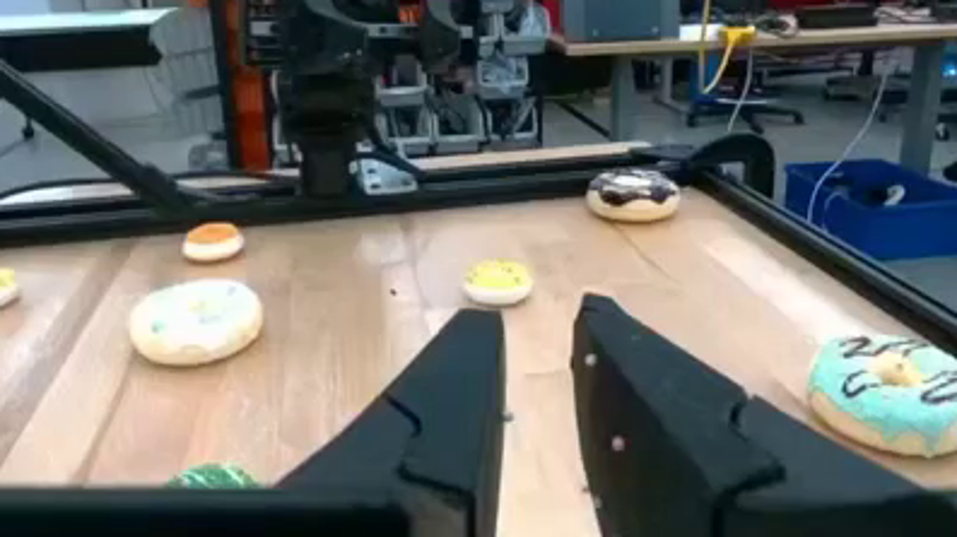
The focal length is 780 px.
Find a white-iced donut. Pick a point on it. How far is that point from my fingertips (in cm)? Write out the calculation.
Where the fingertips would meet: pixel (538, 329), depth ≈ 10.9 cm
White-iced donut: pixel (198, 319), depth ≈ 47.2 cm
Ahead = object depth - fingertip depth = 47.2 - 10.9 = 36.3 cm
Right of the fingertips ≈ -17.1 cm
Down from the fingertips ≈ 5.6 cm
Straight-line distance = √(ahead² + right² + down²) = √(36.3² + (-17.1)² + 5.6²) = 40.5 cm
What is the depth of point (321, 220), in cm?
70.8
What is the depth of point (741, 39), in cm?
227.6
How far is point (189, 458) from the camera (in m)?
0.39
